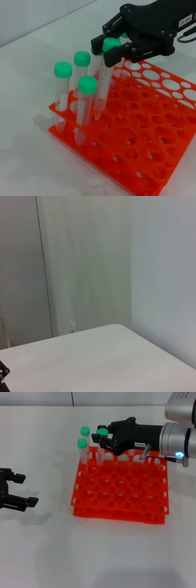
Input: What's the depth of the cap @ (111, 43) in this frame?
Output: roughly 288 millimeters
Input: The point at (191, 71) is how far from the camera?
Output: roughly 536 millimeters
Input: How far is the point at (191, 71) away from the point at (30, 127)?
Output: roughly 358 millimeters
Input: I want the one farther from the camera, the point at (98, 152) or the point at (129, 94).
Output: the point at (129, 94)
Input: Distance from camera to the point at (177, 156): does it exceed 200 millimeters? (Y/N)
Output: Y
Input: How far apart are the point at (173, 145) and the cap @ (111, 43) in real space, point to point?
Output: roughly 145 millimeters
Input: Quick one: depth of the point at (136, 187)?
Output: roughly 299 millimeters
Input: How far are the point at (177, 156) and the point at (98, 152) from each other?
Output: roughly 98 millimeters
